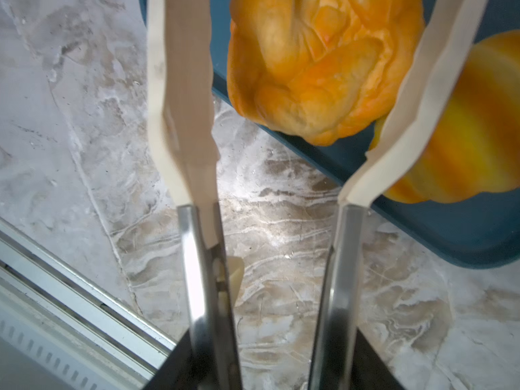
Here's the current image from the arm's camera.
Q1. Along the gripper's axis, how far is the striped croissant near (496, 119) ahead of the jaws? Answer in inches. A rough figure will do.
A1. 1

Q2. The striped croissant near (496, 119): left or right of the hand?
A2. right

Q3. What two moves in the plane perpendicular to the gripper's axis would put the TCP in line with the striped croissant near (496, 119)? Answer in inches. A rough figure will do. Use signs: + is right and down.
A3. [3, -3]

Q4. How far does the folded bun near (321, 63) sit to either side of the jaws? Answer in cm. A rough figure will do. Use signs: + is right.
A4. 2

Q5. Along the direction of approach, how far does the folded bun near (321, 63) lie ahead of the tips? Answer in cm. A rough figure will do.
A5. 4

